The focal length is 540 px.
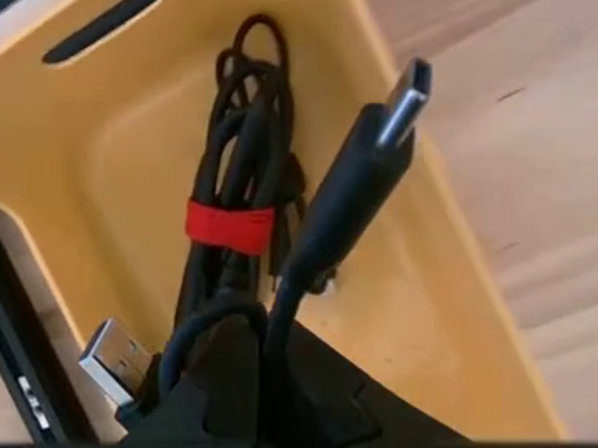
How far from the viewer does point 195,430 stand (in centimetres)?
5.9

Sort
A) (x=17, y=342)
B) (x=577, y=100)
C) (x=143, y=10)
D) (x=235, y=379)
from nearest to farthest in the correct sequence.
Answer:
(x=235, y=379), (x=143, y=10), (x=577, y=100), (x=17, y=342)

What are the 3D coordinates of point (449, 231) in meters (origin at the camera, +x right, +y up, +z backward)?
(0.041, -0.002, -0.158)

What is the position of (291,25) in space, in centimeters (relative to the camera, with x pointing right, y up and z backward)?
(-0.4, 7.6, -21.1)

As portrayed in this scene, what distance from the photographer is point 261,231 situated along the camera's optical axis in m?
0.20

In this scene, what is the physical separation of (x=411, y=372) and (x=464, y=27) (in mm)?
137

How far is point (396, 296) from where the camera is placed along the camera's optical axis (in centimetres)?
22.8

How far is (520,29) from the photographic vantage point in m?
0.21

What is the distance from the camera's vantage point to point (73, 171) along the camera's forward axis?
226 millimetres

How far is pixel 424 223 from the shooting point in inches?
7.81

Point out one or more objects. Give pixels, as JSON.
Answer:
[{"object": "red tie", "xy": [235, 224]}, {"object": "short black USB cable", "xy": [334, 211]}]

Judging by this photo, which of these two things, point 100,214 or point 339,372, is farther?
point 100,214

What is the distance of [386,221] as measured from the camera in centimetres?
22.4

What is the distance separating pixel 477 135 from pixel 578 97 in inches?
1.40

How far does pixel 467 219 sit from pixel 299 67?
89 millimetres

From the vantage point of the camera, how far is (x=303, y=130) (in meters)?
0.22

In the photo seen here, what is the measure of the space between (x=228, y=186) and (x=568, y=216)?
12.8 cm

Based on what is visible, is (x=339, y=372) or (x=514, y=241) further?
(x=514, y=241)
